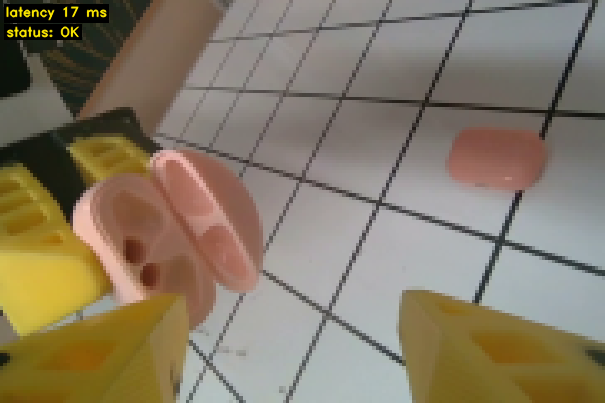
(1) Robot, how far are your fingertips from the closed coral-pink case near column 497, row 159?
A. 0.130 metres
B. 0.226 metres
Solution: B.
